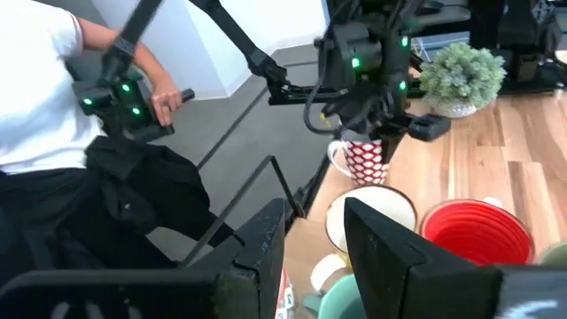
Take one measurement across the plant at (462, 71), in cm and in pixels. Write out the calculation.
Physical span ≈ 11.6 cm
Edges: (461, 104), (464, 43)
Span in pixels = √((464 − 461)² + (104 − 43)²) = 61 px
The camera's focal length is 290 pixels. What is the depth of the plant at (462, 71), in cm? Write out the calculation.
Distance from the camera = focal length × physical span / span in pixels = 290 × 11.6 / 61 = 55.1 cm
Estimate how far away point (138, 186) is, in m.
0.77
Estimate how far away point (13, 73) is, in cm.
56.0
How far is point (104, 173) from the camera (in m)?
0.72
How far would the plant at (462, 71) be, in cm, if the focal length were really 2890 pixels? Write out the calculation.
Distance from the camera = focal length × physical span / span in pixels = 2890 × 11.6 / 61 = 549.6 cm
